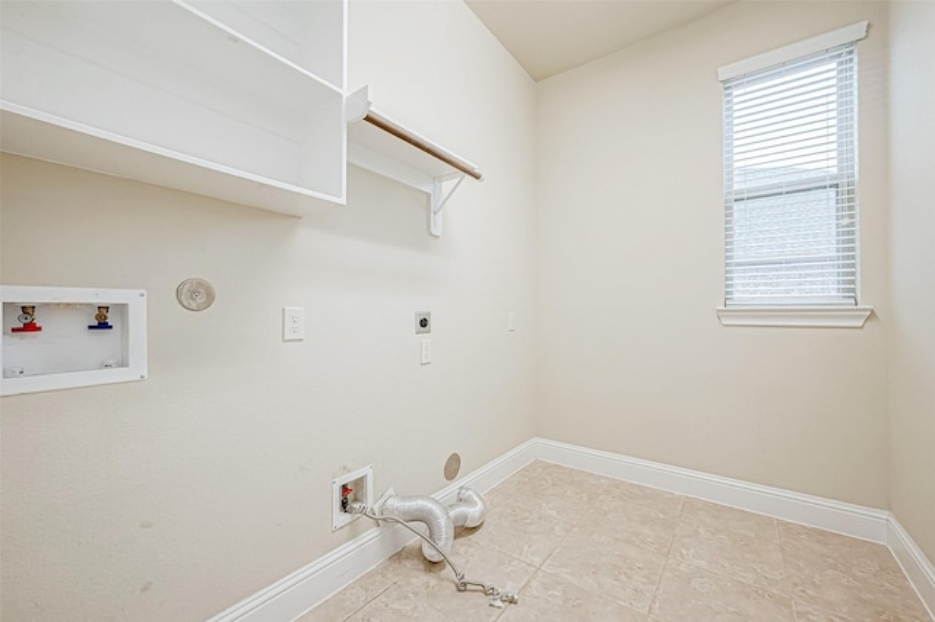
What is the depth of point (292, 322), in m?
1.300
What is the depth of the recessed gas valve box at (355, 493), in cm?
147.0
